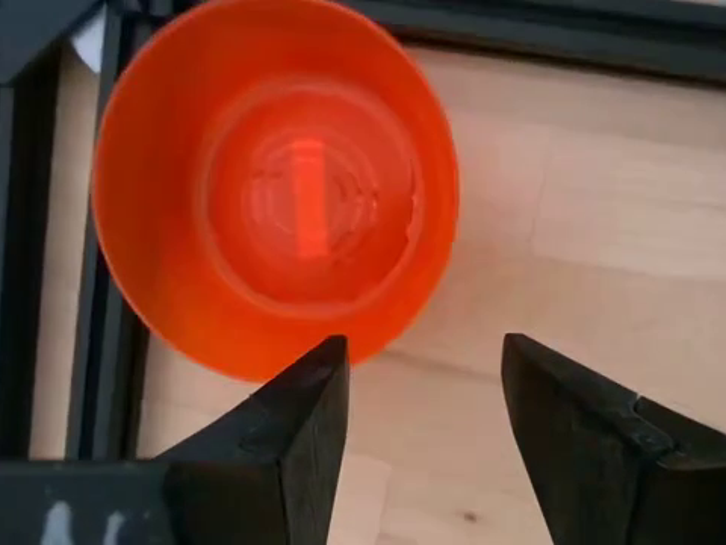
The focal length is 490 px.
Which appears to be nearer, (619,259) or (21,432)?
(619,259)

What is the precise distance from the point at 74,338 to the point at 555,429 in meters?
0.195

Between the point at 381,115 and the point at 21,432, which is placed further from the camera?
the point at 21,432

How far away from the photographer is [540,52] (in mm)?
155

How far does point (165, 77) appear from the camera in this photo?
152 millimetres

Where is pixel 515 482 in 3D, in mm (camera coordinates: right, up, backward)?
(58, -79, -181)

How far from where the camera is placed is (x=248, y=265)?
0.190 meters

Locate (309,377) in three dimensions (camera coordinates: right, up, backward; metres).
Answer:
(-0.009, -0.018, -0.083)

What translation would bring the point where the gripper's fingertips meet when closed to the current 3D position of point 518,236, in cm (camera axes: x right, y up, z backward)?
(4.1, 3.3, -6.5)

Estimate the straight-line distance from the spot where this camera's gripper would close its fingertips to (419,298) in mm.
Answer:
54

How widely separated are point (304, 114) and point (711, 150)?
0.141m

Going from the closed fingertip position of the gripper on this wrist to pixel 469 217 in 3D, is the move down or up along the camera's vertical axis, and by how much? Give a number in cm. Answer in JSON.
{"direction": "up", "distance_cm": 4.0}

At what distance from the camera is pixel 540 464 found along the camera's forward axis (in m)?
0.084

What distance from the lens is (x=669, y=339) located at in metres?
0.167

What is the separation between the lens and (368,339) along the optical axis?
16.9 cm

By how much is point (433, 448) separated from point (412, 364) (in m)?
0.034

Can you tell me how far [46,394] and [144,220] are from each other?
0.331 feet

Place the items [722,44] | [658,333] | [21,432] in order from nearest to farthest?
[722,44] → [658,333] → [21,432]

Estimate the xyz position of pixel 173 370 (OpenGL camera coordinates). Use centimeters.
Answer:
(-7.7, -4.0, -20.1)

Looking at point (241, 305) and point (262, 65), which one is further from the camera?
point (241, 305)

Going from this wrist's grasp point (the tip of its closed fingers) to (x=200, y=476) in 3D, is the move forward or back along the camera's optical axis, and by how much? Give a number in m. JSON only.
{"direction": "back", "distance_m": 0.069}

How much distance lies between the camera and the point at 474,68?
6.74 inches

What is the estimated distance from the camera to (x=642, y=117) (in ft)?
0.533

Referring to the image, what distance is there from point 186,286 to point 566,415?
13.8 centimetres

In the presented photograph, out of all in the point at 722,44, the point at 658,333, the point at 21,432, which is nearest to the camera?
the point at 722,44

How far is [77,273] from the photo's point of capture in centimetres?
20.1
